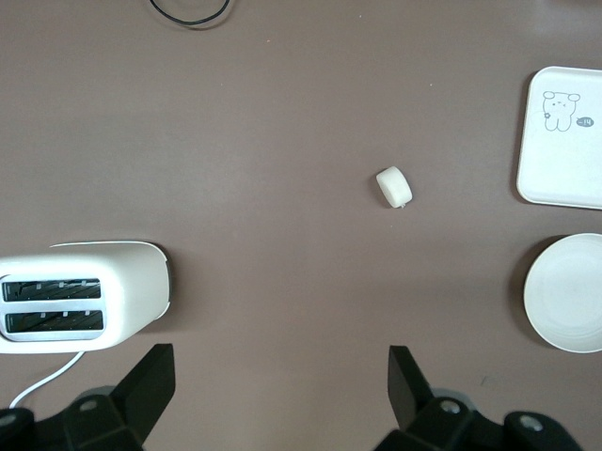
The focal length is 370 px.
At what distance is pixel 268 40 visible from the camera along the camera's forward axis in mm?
596

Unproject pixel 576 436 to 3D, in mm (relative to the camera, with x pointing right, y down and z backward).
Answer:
(471, 358, -628)

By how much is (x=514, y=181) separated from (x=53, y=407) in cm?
88.6

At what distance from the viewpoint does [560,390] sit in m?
0.62

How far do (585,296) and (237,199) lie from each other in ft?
1.99

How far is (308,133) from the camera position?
0.60 m

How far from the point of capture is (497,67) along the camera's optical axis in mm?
593

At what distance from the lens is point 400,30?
0.59 meters

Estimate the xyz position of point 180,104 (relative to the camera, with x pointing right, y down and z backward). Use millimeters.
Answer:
(-206, -208, -603)

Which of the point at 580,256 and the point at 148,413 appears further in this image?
the point at 580,256

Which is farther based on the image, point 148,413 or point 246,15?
point 246,15

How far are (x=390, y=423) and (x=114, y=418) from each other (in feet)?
2.07

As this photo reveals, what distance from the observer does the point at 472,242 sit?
0.61 metres

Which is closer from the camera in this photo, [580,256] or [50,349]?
[50,349]

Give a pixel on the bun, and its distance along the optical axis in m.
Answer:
(394, 185), 0.565 m

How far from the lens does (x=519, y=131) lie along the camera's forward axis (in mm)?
599

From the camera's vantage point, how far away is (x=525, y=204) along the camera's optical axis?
0.61 metres

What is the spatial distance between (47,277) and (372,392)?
528 mm
